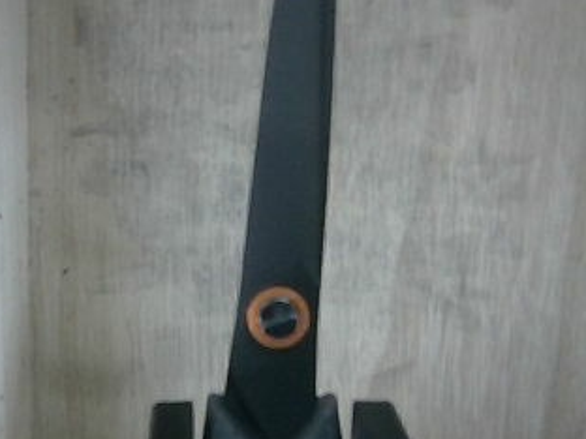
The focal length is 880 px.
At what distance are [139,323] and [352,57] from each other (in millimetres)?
103

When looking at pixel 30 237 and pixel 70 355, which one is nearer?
pixel 30 237

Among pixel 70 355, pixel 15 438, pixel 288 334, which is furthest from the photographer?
pixel 70 355

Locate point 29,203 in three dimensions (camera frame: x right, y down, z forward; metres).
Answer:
(-0.077, -0.005, 0.251)

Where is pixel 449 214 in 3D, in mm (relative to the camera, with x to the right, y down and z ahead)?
(45, -1, 259)

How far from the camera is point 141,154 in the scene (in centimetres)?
26.3

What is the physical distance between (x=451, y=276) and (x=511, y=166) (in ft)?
0.118

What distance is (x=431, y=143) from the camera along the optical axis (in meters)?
0.257

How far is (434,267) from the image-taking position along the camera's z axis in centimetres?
26.1

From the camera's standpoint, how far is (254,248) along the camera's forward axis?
155 millimetres

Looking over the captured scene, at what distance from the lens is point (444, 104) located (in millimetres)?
255

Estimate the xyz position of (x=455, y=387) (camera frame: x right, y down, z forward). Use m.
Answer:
(0.048, 0.050, 0.264)

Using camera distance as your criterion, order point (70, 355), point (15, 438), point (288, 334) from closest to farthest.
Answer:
1. point (288, 334)
2. point (15, 438)
3. point (70, 355)

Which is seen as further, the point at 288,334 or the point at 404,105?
the point at 404,105

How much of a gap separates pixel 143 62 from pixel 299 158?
122 millimetres

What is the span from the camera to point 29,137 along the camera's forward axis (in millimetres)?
249

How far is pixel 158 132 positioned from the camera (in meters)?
0.262

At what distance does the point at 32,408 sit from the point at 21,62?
0.102m

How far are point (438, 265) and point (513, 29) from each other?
0.229 feet

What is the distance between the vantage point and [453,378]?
10.40 inches

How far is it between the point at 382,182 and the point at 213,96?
0.183 ft

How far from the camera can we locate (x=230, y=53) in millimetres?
258

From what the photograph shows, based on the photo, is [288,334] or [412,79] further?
[412,79]
